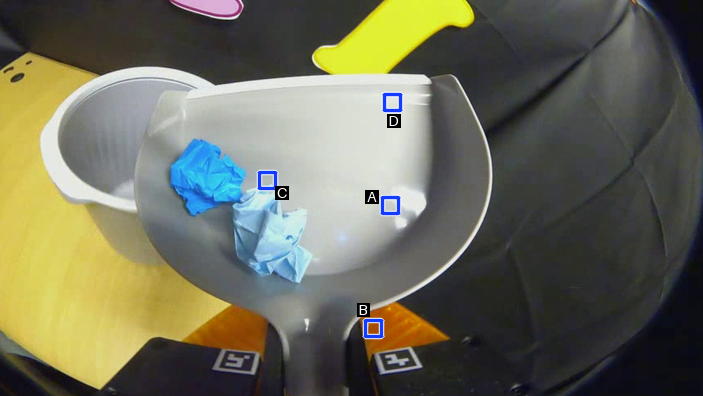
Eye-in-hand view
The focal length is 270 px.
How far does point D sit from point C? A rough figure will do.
About 0.10 meters.
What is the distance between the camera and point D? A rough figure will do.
The depth is 0.16 meters.
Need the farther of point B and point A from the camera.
It's point A.
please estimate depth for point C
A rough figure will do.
Its depth is about 0.15 meters.
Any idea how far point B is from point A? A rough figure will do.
Estimated: 0.08 meters.
